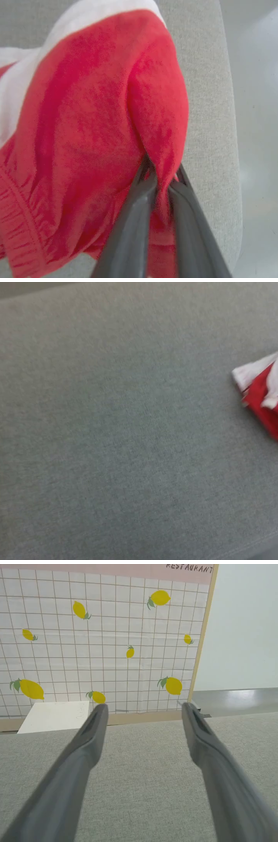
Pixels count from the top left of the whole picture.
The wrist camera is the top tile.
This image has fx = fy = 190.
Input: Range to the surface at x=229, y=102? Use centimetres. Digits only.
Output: 22.1
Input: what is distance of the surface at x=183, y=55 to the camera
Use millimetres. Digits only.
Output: 203
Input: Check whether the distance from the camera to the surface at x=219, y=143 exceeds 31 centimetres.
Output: No.
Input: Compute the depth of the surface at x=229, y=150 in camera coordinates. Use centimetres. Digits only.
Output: 21.5
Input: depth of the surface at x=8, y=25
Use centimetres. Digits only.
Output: 15.2
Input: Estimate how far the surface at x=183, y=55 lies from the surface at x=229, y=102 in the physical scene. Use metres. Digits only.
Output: 0.079
